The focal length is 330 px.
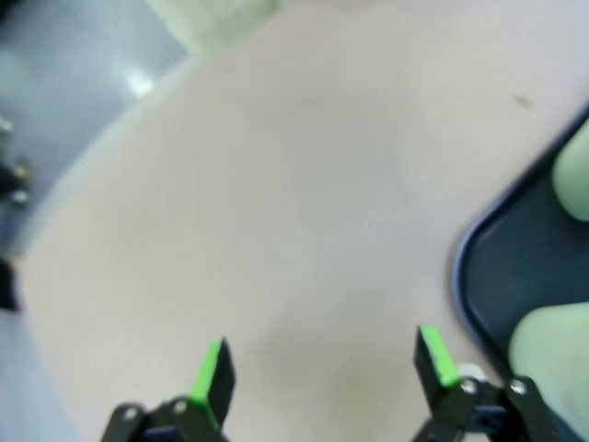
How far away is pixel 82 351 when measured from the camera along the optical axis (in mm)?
309

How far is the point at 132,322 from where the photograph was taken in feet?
0.973

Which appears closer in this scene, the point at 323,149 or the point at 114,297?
the point at 323,149

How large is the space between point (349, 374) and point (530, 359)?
0.456 ft

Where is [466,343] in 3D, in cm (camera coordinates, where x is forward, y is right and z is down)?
(22.6, 13.1, 8.9)

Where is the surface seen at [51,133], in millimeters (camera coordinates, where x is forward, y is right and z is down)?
(1310, -1213, -467)

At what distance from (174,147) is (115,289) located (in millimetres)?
158

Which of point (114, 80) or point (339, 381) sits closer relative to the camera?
point (339, 381)

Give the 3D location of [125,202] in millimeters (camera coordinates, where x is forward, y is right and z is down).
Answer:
(321, -179, -26)

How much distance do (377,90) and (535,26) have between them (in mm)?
212

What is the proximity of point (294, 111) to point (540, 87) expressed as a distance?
24.3cm

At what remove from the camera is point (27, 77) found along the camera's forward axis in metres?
1.032

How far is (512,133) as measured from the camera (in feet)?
0.789

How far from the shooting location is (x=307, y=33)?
30.3cm

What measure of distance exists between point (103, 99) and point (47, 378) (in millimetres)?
1189

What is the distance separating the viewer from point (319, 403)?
24.5cm

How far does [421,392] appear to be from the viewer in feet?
0.746

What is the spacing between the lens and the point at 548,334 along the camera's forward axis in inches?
6.73

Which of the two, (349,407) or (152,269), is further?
(152,269)

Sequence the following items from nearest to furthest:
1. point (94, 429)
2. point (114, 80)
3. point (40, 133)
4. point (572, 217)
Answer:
point (572, 217)
point (94, 429)
point (114, 80)
point (40, 133)

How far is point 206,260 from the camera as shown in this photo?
0.943 ft

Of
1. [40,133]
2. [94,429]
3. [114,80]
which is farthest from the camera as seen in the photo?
[40,133]

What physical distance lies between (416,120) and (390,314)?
0.529ft
